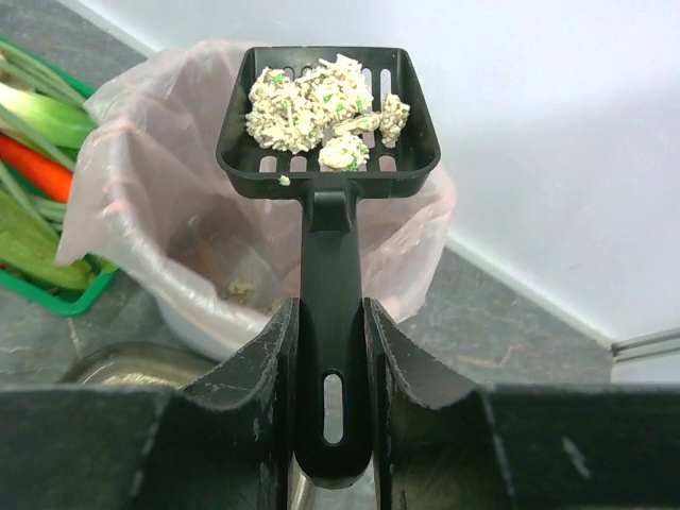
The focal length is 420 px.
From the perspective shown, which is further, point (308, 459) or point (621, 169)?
point (621, 169)

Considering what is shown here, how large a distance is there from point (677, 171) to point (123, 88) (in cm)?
57.4

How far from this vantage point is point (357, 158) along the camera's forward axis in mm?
213

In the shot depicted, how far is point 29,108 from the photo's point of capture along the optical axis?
1.464 ft

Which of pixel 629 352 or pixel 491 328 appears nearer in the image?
pixel 491 328

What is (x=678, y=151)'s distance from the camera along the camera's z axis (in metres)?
0.459

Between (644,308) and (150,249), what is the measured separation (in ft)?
2.436

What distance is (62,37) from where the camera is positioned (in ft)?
1.920

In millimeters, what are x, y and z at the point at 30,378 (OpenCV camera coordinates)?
(-310, 124, 414)

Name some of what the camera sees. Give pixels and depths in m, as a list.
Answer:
- pink-lined grey bin (160, 255): 0.241 m
- black slotted plastic scoop (330, 255): 0.149 m

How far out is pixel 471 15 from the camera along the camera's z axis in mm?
435

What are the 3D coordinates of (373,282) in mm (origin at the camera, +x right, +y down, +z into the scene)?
(25, 19, 294)

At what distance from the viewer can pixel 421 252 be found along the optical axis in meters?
0.304

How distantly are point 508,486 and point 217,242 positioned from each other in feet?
1.659

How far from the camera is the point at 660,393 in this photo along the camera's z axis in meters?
0.034

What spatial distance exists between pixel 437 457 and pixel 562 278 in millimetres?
725

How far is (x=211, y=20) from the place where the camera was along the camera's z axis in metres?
0.562

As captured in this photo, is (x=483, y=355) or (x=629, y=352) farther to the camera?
(x=629, y=352)
